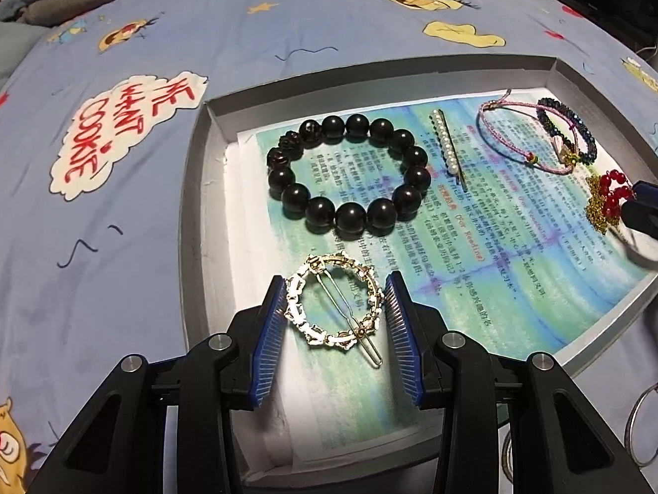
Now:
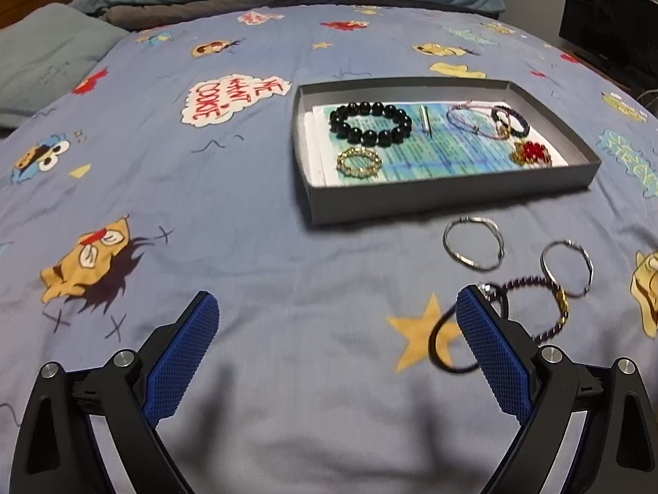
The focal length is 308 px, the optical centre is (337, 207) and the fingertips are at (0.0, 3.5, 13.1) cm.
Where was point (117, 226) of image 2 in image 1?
[6, 424]
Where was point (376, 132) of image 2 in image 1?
[363, 206]
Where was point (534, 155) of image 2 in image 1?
[618, 203]
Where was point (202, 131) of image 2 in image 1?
[72, 211]
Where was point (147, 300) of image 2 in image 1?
out of view
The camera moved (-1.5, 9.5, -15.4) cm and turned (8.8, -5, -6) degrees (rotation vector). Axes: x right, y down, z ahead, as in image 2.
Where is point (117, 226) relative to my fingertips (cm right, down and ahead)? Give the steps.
In image 1: (6, 424)
Lens distortion: too large to triangulate
Depth ~ 20.8 cm
Right of the camera ~ -18.3 cm
Down from the camera ~ 1.6 cm
Offset = (right, down, depth) - fingertips = (-18.3, 1.6, 20.8) - (0.0, 3.5, 13.1) = (-18.3, -1.9, 7.7) cm
Between the fingers? no
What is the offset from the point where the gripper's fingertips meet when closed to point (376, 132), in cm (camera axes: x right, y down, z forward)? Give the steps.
In image 1: (363, 206)
Lens distortion: small
Without the rotation = (363, 206) rotated by (-8.8, 5, 6) degrees = (388, 258)
Shift in y = 258 - 132 = 126 px
Pixels from centre = 258 - 207 = 51 px
Depth = (focal length * move down - pixels from centre * move ahead) / shift = (308 * 9.5 - 51 * (-15.4)) / 126 = (2926 - (-785.4)) / 126 = 3711.4 / 126 = 29.5 cm
Right of the camera ~ 3.8 cm
Down from the camera ~ -7.4 cm
Offset = (right, down, depth) - fingertips = (3.8, -7.4, 29.5) - (0.0, 3.5, 13.1) = (3.8, -10.9, 16.4) cm
Between the fingers? no
